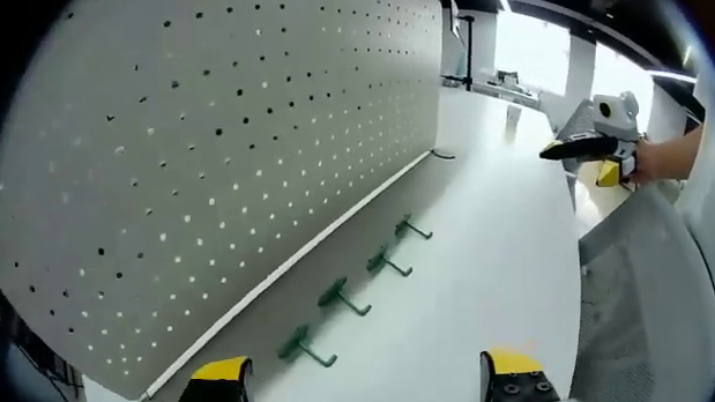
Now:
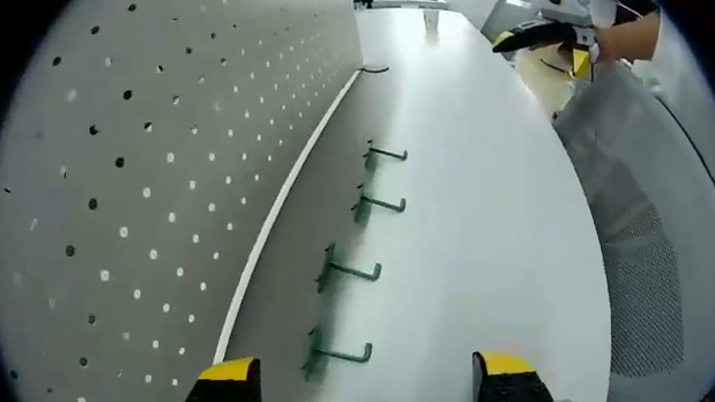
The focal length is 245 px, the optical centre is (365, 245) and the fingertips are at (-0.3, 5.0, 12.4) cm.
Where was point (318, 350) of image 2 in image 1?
[299, 343]
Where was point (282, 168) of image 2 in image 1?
[322, 219]
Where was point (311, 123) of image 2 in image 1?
[367, 186]
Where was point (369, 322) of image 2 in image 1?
[343, 342]
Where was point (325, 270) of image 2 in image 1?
[330, 293]
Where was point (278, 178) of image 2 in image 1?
[314, 229]
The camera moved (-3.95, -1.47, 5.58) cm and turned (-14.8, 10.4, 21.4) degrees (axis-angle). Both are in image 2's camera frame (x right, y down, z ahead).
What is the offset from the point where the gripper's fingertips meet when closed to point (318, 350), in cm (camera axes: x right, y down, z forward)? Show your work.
In image 1: (299, 343)
Lens distortion: too large to triangulate
Depth ≈ 16.9 cm
Right of the camera ≈ -3.5 cm
Down from the camera ≈ 7.8 cm
From the fingertips = (right, down, depth) − fingertips = (-3.5, 7.8, 16.9) − (-0.3, 5.0, 12.4) = (-3.2, 2.8, 4.5) cm
Would closing now pinch that exact spot? no
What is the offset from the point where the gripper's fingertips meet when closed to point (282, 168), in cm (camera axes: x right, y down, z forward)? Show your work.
In image 1: (322, 219)
Lens distortion: too large to triangulate
Depth ≈ 23.4 cm
Right of the camera ≈ -8.5 cm
Down from the camera ≈ -8.0 cm
From the fingertips = (right, down, depth) − fingertips = (-8.5, -8.0, 23.4) − (-0.3, 5.0, 12.4) = (-8.2, -13.0, 11.0) cm
Would closing now pinch that exact spot? no
